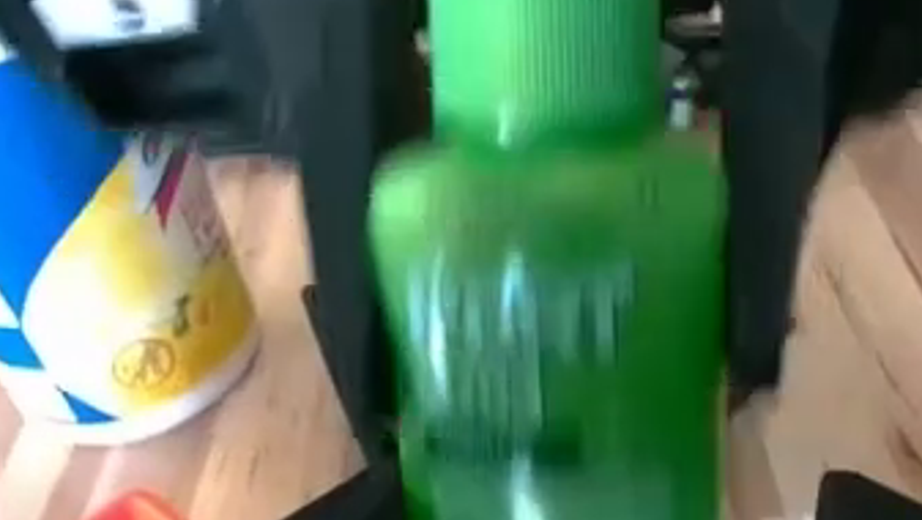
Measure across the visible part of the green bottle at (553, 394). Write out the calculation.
Physical span ≈ 3.3 cm
Opposite edges: (400, 394), (720, 394)
Apparent span = 720 − 400 = 320 px
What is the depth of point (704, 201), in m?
0.085
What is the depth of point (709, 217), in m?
0.086
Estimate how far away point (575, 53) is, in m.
0.082
